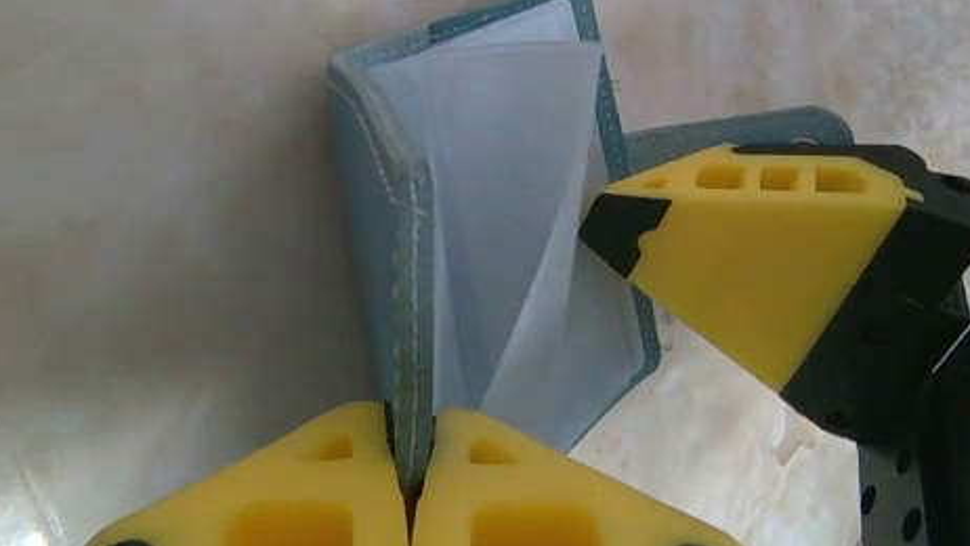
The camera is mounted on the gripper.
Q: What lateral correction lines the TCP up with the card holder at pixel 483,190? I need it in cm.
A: right by 1.4
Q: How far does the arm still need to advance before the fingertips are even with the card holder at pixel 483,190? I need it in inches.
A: 3.0
